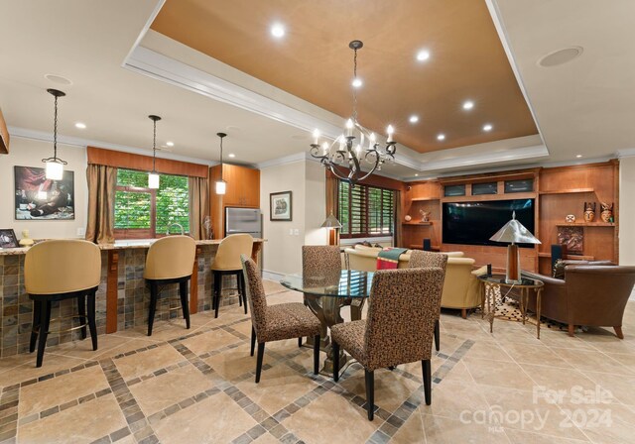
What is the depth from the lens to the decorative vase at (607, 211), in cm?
543.8
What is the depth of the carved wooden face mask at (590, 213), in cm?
564.5
